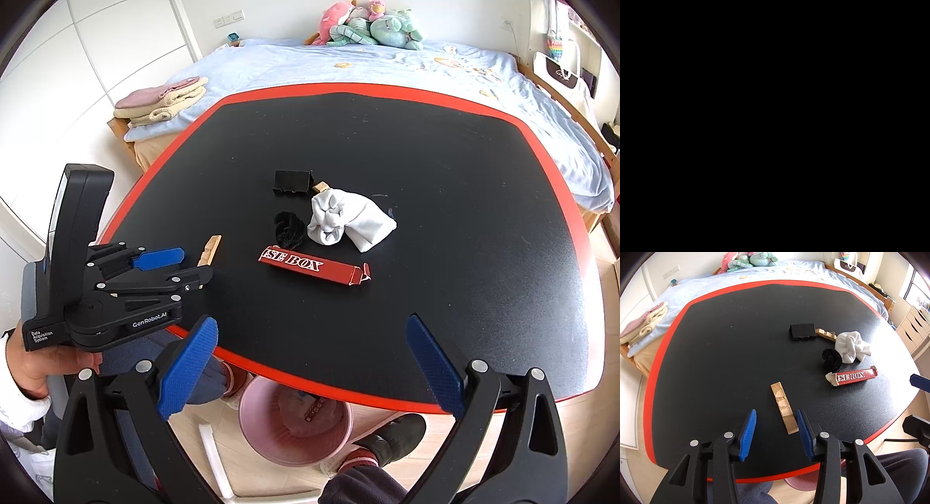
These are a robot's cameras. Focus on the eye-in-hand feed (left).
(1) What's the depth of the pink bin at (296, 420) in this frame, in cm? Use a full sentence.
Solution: The camera is separated from the pink bin at (296, 420) by 48.4 centimetres.
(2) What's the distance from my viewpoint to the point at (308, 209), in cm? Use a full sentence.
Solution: In camera coordinates, the point at (308, 209) has a depth of 23.3 centimetres.
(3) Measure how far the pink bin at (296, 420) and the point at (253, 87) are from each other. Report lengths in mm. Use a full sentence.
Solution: The point at (253, 87) lies at a distance from the pink bin at (296, 420) of about 1027 millimetres.
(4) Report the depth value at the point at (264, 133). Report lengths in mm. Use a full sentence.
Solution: From the viewpoint of this photo, the point at (264, 133) is 333 millimetres away.
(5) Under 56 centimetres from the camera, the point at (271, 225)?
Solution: yes
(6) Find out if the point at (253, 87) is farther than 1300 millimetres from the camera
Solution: no
